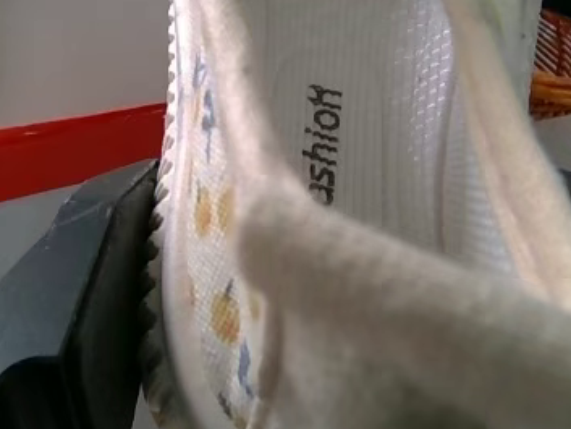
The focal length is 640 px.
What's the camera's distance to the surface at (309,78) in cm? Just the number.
9.3
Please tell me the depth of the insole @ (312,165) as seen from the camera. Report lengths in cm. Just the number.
8.5
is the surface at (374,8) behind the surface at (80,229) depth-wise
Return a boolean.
True
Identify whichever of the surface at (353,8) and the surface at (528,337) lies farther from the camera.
surface at (353,8)
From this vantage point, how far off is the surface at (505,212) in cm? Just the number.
6.8
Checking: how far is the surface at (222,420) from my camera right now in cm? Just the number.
6.9
